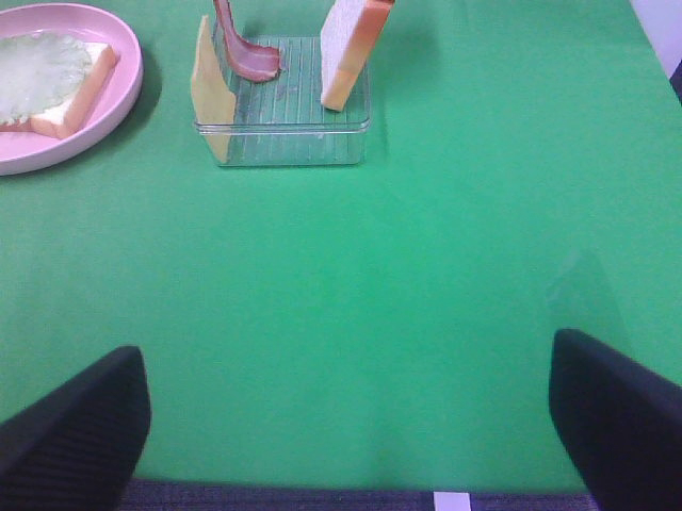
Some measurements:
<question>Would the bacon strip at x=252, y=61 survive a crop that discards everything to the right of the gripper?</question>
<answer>yes</answer>
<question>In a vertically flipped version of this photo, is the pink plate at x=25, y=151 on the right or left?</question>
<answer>left</answer>
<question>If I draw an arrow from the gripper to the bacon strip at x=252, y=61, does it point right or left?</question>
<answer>left</answer>
